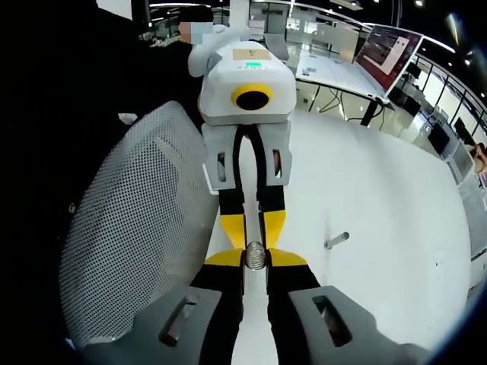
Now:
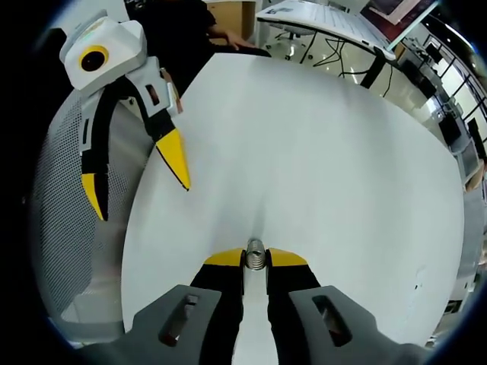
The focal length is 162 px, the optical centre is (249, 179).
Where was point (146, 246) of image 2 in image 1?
hidden
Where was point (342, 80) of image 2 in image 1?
[351, 123]
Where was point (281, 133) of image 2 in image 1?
[326, 169]
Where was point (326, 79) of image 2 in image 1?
[340, 125]
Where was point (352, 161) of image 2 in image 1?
[371, 183]
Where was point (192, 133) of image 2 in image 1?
hidden
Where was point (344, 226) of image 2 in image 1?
[377, 225]
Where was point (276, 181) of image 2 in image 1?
[332, 202]
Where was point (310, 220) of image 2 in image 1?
[357, 224]
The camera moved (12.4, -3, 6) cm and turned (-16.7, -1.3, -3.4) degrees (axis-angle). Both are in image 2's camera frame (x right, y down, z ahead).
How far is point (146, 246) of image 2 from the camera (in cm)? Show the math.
Match in image 1: hidden, so can't triangulate
Estimated depth: about 17.8 cm
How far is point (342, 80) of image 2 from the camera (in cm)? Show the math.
Match in image 1: (351, 123)
Lens distortion: too large to triangulate
Estimated depth: about 30.0 cm
